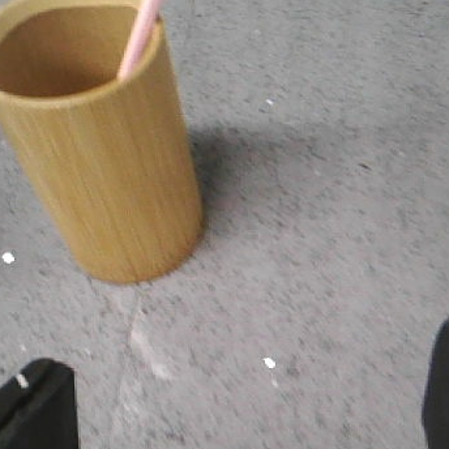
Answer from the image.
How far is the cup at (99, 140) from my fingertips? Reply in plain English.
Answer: Approximately 0.168 metres.
